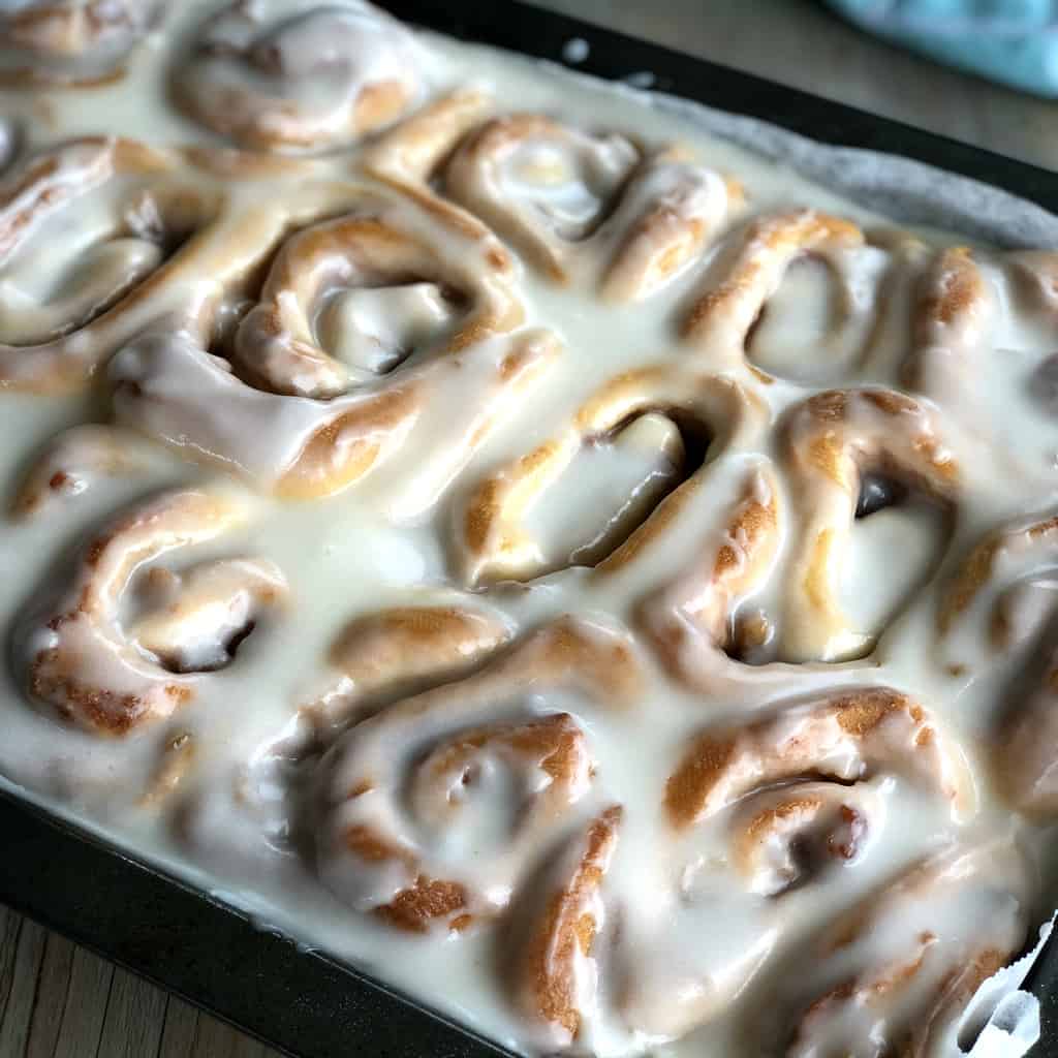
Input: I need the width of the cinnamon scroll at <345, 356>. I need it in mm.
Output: about 95 mm
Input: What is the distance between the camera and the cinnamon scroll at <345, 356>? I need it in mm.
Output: about 533 mm
